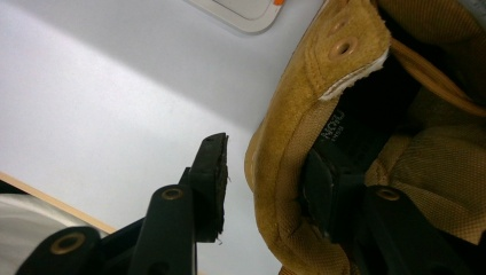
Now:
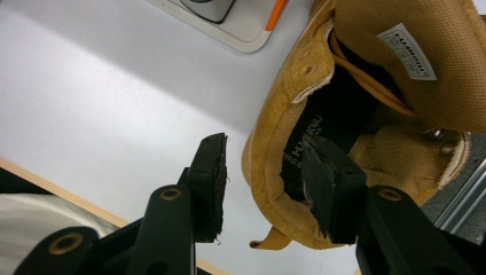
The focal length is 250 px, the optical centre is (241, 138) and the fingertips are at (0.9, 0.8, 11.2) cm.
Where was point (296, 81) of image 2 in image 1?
[325, 66]
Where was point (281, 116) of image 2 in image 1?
[301, 118]
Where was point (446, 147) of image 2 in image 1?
out of view
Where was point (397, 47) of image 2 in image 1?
[484, 12]
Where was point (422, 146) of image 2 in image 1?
out of view
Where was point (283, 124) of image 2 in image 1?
[304, 130]
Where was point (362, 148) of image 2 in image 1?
[396, 153]
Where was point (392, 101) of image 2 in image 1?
[453, 94]
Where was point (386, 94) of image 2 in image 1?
[446, 85]
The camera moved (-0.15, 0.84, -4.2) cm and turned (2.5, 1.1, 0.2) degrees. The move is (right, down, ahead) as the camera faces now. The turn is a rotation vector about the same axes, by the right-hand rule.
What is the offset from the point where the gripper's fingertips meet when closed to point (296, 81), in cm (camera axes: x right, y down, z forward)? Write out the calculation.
Match in image 1: (325, 66)
Lens distortion: small
Without the rotation = (325, 66) rotated by (-2.5, -1.1, -0.2) degrees = (319, 78)
Shift in x = 319 - 296 = 23 px
Pixels from centre = 319 - 241 = 78 px
Depth = (focal length · move right - pixels from centre · move ahead) / shift = (250 · (-0.15) - 78 · (-4.2)) / 23 = (-37.5 - (-327.6)) / 23 = 290.1 / 23 = 12.6 cm
Right of the camera = (x - centre x) · depth / focal length = (296 - 241) · 12.6 / 250 = 2.8 cm
Down from the camera = (y - centre y) · depth / focal length = (81 - 138) · 12.6 / 250 = -2.9 cm
From the fingertips = (right, down, depth) - fingertips = (2.8, -2.9, 12.6) - (0.9, 0.8, 11.2) = (1.9, -3.7, 1.4) cm
Would the fingertips close on that exact spot? no
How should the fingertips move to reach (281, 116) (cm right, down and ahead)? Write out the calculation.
Match in image 1: (301, 118)
Lens distortion: small
Without the rotation = (301, 118) rotated by (-2.5, -1.1, -0.2) degrees = (296, 129)
Shift in x = 296 - 281 = 15 px
Pixels from centre = 296 - 241 = 55 px
Depth = (focal length · move right - pixels from centre · move ahead) / shift = (250 · (-0.15) - 55 · (-4.2)) / 15 = (-37.5 - (-231)) / 15 = 193.5 / 15 = 12.9 cm
Right of the camera = (x - centre x) · depth / focal length = (281 - 241) · 12.9 / 250 = 2.1 cm
Down from the camera = (y - centre y) · depth / focal length = (116 - 138) · 12.9 / 250 = -1.1 cm
From the fingertips = (right, down, depth) - fingertips = (2.1, -1.1, 12.9) - (0.9, 0.8, 11.2) = (1.2, -1.9, 1.7) cm
Would the fingertips close on that exact spot? no
